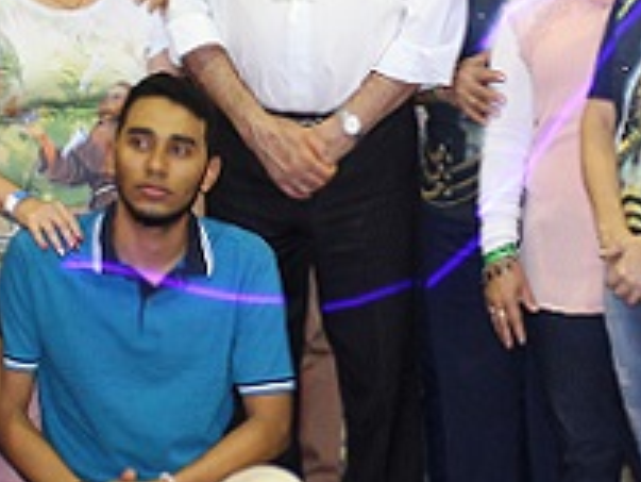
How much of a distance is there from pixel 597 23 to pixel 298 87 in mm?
613

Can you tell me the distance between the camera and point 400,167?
4771 millimetres

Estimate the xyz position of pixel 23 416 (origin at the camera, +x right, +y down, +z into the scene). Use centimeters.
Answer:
(-53, 31, 462)

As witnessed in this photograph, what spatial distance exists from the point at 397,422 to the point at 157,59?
819 millimetres

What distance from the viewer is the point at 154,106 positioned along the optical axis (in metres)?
4.40

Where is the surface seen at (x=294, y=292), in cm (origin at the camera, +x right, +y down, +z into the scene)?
(-5, 10, 486)

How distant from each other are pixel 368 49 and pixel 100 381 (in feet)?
2.56

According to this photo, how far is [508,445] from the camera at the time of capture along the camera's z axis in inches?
190

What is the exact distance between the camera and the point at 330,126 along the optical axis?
183 inches

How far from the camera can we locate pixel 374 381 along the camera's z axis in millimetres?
4774

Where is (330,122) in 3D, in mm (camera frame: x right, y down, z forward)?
(19, -216, 4659)

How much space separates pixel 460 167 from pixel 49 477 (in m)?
0.96

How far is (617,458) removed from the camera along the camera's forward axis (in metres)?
4.61

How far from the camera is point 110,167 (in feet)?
15.5

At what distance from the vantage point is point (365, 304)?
474 cm

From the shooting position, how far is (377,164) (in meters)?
4.73
